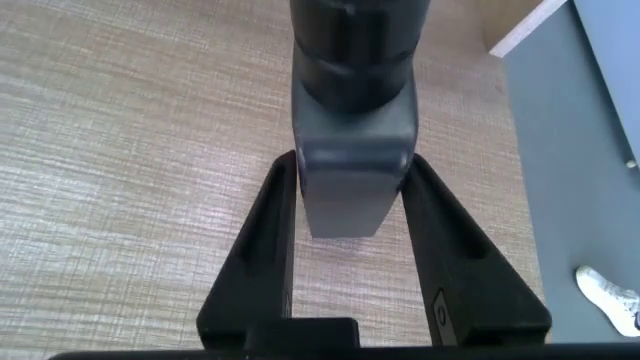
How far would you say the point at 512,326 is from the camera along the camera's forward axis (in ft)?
0.210

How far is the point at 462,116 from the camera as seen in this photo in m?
0.259

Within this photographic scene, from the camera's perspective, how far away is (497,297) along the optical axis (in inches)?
2.73

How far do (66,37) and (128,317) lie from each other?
167 millimetres

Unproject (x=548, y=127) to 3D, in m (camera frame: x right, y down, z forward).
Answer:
(1.071, -0.238, 1.489)

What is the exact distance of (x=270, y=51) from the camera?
23.3 cm

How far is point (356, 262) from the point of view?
0.193 metres

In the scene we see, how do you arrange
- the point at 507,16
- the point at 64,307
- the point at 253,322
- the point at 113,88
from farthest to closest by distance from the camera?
1. the point at 507,16
2. the point at 113,88
3. the point at 64,307
4. the point at 253,322

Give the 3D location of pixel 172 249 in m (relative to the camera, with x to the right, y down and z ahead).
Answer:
(-0.074, 0.036, 0.166)

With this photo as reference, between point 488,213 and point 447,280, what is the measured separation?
0.179 meters

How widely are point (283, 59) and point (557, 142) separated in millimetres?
1662

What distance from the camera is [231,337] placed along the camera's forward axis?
0.214ft

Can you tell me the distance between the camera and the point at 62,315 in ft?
0.463

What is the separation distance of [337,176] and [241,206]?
0.098 meters

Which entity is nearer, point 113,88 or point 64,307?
point 64,307

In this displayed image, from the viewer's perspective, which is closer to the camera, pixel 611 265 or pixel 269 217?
pixel 269 217

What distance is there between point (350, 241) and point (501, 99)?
197 mm

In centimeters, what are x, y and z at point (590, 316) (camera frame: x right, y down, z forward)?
(99.1, 50.0, 116.2)

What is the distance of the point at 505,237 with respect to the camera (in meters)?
0.227

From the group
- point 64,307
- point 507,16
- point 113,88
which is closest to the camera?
point 64,307

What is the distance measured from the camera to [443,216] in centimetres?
9.1

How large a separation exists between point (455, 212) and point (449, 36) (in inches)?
9.98
